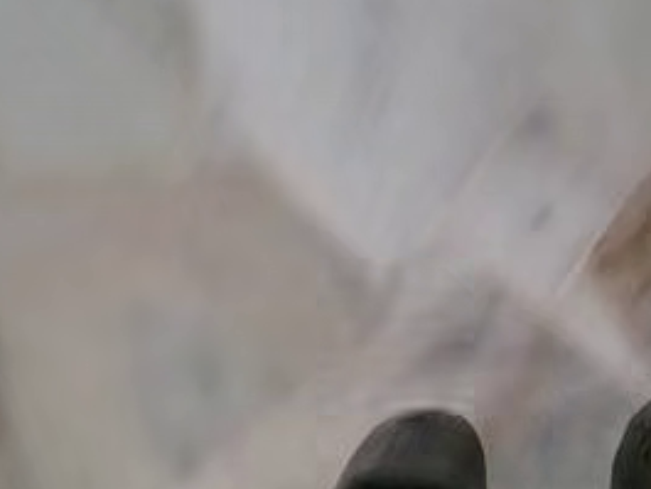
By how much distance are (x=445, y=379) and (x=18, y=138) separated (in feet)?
1.368

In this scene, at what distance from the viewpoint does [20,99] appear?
0.879 metres

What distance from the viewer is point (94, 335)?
82.5 centimetres

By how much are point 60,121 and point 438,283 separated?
0.351 metres

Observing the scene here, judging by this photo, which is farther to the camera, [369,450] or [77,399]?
[77,399]

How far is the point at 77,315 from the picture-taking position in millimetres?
837

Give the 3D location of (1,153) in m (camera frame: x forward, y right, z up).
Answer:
(0.883, -0.261, 0.071)

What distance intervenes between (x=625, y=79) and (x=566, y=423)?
23.5 cm

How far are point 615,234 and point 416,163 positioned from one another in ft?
0.484

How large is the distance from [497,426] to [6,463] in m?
0.419

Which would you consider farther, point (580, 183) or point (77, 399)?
point (77, 399)

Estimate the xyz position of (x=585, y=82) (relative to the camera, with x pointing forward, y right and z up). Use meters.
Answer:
(0.672, 0.175, 0.109)

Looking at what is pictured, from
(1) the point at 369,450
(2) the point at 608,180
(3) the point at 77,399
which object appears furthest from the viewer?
(3) the point at 77,399

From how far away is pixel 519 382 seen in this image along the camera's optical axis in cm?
67.4

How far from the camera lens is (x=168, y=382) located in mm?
789

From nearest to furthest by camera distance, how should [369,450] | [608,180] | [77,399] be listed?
[369,450], [608,180], [77,399]

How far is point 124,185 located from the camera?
82.3 cm

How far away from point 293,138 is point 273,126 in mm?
19

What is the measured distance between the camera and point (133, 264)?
2.666 feet

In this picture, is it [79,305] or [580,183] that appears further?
[79,305]

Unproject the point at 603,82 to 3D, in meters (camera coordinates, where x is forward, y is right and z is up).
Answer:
(0.668, 0.186, 0.109)

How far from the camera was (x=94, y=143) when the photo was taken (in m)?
0.841

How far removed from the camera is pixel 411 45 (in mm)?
716
